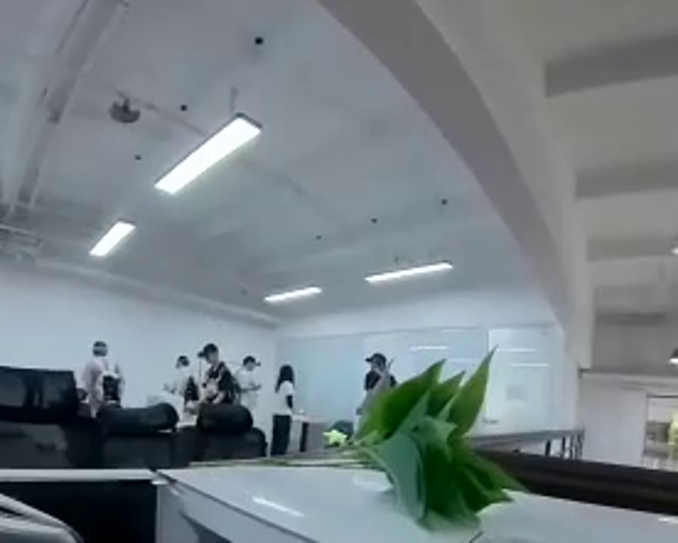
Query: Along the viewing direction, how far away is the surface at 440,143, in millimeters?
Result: 3709 millimeters
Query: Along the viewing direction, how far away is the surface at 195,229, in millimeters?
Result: 5297 millimeters
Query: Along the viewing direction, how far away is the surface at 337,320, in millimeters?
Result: 6026 millimeters
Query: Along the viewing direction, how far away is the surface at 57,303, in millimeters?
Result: 4385 millimeters
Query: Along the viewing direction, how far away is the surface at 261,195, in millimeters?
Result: 4608 millimeters
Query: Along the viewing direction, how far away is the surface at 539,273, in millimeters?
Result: 2666 millimeters
